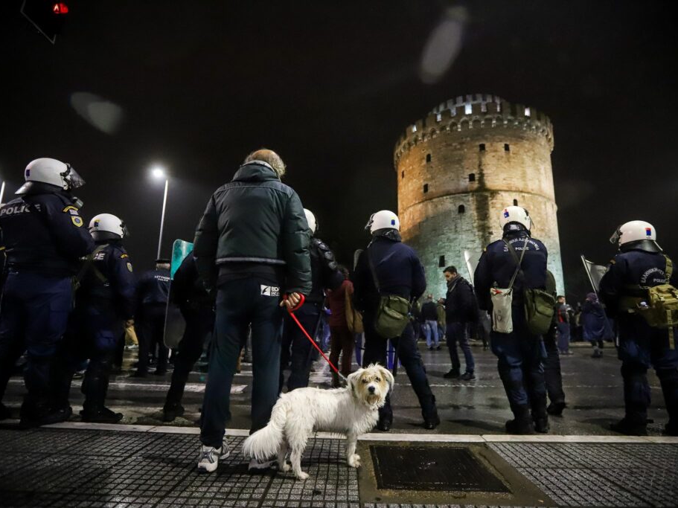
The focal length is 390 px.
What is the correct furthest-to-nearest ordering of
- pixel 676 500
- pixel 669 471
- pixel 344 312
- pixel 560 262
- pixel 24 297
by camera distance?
pixel 560 262, pixel 344 312, pixel 24 297, pixel 669 471, pixel 676 500

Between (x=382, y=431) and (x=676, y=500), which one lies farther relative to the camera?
(x=382, y=431)

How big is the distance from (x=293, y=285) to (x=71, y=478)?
1.66 meters

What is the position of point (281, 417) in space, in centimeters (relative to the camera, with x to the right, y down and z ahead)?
(-34, 97, 231)

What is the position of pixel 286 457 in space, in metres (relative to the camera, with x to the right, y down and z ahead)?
(-0.34, 1.32, 2.53)

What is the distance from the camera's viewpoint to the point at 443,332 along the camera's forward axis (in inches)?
750

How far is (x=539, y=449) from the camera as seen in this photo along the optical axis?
289 centimetres

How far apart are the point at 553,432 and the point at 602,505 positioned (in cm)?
173

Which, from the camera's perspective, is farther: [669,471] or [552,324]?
[552,324]

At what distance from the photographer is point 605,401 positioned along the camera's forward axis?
5.05m

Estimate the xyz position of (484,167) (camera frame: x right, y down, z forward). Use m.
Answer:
(12.54, -7.46, 33.48)

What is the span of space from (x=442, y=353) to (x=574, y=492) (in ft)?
37.3

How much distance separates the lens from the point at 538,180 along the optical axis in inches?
1330

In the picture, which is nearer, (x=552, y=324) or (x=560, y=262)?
(x=552, y=324)

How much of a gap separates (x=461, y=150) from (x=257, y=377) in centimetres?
3522

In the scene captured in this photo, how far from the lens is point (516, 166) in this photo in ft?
109

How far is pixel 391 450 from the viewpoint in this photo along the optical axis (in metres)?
2.84

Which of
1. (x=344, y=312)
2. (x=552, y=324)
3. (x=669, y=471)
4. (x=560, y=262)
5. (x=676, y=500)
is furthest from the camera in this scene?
(x=560, y=262)

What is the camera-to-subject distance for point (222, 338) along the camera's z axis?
2554 mm

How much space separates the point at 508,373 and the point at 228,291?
2.67 metres

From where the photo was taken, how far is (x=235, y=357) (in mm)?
2551

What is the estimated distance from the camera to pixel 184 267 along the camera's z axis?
3913 mm

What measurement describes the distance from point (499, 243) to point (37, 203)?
4454 mm
